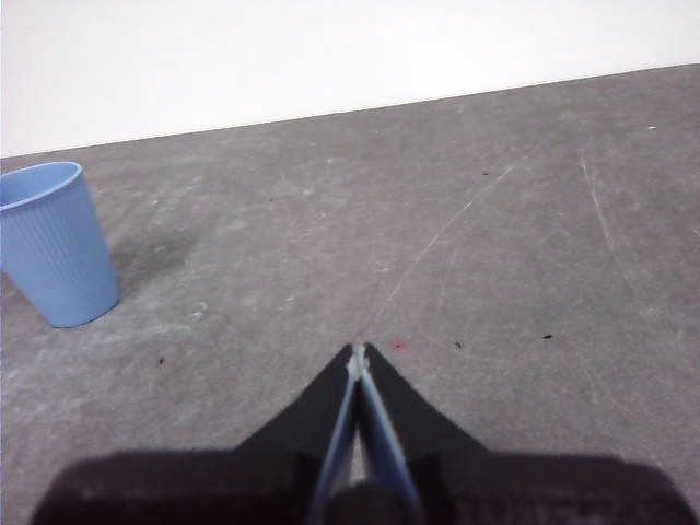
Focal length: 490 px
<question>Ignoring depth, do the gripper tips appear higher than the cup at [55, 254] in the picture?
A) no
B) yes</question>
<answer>A) no</answer>
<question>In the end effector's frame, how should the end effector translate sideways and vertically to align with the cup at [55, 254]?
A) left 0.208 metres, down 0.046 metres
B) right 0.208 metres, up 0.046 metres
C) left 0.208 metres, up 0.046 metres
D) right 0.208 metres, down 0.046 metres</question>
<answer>A) left 0.208 metres, down 0.046 metres</answer>
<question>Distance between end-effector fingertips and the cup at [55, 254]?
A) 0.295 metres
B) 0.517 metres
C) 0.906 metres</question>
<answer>A) 0.295 metres</answer>
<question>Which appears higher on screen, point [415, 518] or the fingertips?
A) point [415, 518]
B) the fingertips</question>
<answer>B) the fingertips</answer>
